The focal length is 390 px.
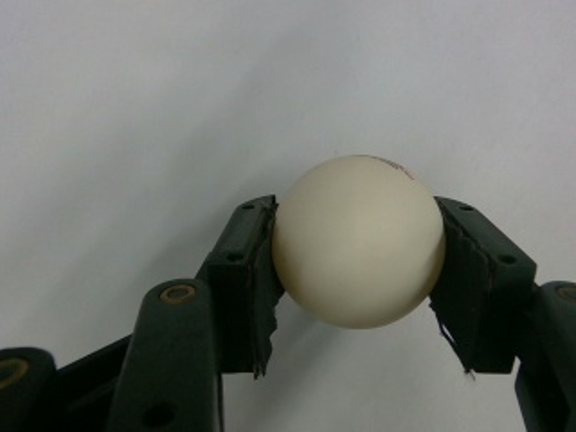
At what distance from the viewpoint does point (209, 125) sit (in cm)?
14.9

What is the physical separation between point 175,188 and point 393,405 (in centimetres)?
11.2

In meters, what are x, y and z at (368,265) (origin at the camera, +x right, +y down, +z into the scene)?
(0.014, 0.009, 0.068)

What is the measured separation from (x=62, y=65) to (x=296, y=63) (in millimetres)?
89

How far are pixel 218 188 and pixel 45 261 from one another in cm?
6.8

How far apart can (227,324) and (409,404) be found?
10.1cm

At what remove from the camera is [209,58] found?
0.15 meters

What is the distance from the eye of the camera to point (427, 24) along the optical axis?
0.15 meters

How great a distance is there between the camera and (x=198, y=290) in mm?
64

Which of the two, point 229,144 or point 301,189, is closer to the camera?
point 301,189

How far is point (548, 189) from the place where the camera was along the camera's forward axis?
14.0 cm

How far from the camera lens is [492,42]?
0.14m

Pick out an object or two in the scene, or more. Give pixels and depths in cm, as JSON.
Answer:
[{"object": "ball", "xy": [359, 243], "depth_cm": 6.8}]

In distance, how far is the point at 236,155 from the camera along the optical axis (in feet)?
0.48

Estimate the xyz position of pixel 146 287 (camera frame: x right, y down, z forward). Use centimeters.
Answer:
(-5.1, 2.6, 14.6)

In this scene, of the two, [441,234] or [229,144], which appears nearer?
[441,234]

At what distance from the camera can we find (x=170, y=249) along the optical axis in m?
0.15

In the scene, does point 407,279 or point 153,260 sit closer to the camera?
point 407,279
